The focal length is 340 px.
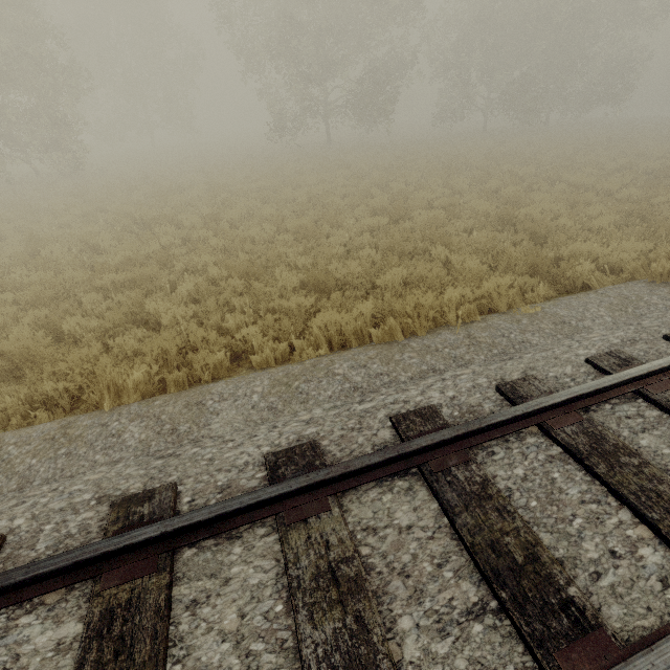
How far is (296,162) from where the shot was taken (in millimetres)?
22422

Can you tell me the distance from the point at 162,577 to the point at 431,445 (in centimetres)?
212

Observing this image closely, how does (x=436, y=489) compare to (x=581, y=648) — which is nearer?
(x=581, y=648)

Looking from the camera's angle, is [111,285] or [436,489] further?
[111,285]

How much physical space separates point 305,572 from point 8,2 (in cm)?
2711

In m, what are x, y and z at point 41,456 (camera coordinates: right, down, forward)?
(-2.92, 1.21, 3.33)

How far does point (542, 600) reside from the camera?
78.7 inches

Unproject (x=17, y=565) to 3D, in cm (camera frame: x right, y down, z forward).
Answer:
(-225, 163, 237)

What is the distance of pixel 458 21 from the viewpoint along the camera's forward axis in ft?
98.3

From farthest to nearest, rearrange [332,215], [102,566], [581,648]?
[332,215] > [102,566] > [581,648]

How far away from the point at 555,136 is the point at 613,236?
2612 centimetres

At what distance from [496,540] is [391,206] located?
1030cm

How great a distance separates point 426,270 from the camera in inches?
251

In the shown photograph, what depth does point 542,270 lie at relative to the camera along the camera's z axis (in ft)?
21.1

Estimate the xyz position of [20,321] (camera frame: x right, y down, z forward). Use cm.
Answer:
(-536, -22, 571)

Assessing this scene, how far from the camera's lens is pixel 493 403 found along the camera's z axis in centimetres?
339

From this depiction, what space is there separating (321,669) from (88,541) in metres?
1.90

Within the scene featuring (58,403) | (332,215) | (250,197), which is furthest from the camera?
(250,197)

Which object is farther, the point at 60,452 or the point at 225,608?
the point at 60,452

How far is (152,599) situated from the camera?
6.93 feet

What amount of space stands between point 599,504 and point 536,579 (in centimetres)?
88

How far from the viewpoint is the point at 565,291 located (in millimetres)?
6547

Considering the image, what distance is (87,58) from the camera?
29.2 m
